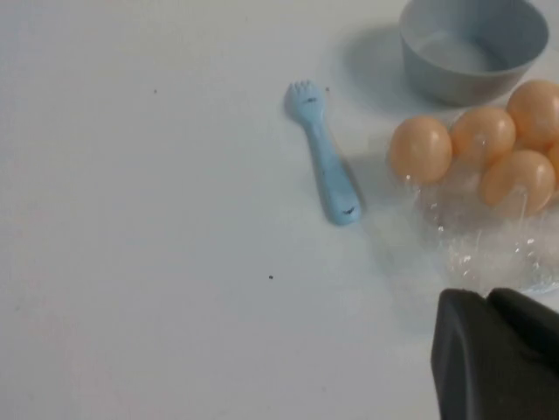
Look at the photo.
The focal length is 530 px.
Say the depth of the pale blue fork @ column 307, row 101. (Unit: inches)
18.1 inches
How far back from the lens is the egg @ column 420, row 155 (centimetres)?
36.0 centimetres
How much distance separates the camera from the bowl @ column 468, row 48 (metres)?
0.489 metres
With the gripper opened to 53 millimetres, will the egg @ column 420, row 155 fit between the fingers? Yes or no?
yes
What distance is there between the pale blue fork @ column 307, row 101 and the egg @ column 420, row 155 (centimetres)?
13.6 centimetres
